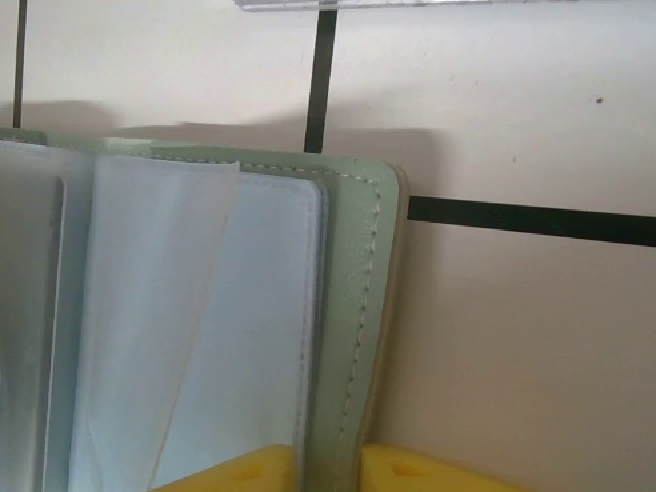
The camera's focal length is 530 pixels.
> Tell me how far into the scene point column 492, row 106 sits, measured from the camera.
~8.1 cm
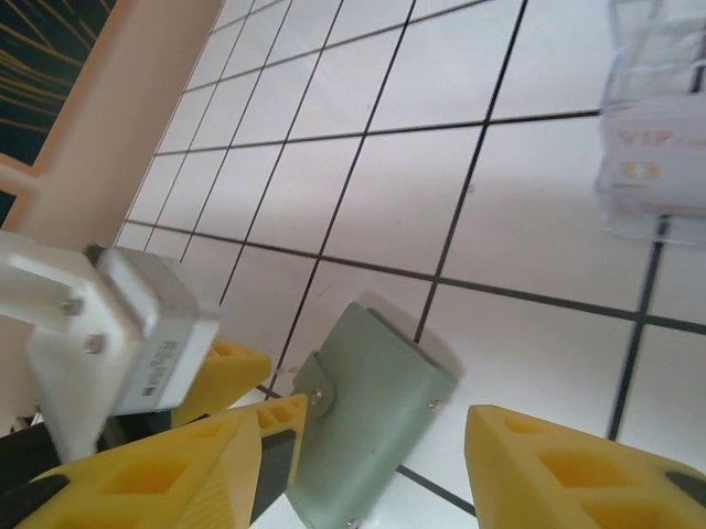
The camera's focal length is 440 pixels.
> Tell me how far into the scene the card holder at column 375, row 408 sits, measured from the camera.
~22.1 cm
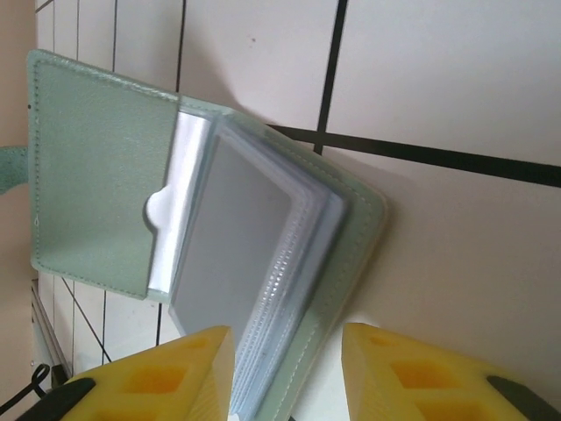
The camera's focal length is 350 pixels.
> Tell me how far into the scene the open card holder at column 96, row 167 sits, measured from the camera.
~14.1 cm
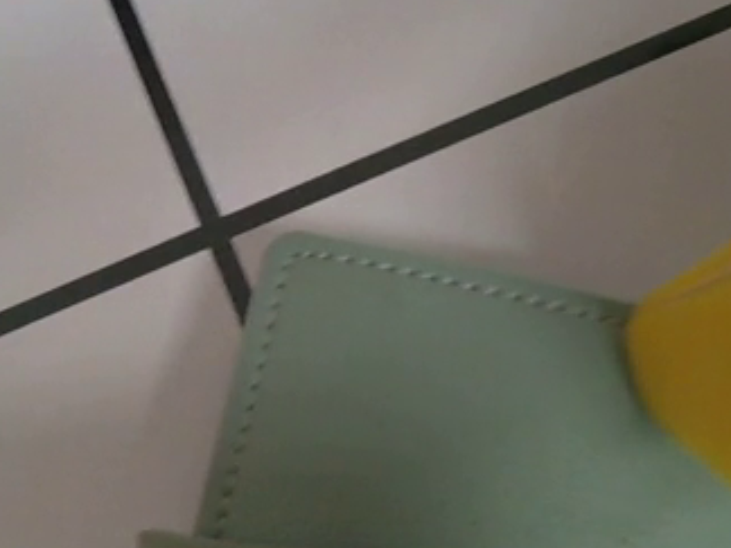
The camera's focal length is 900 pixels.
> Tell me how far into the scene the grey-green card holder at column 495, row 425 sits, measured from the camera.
~12.7 cm
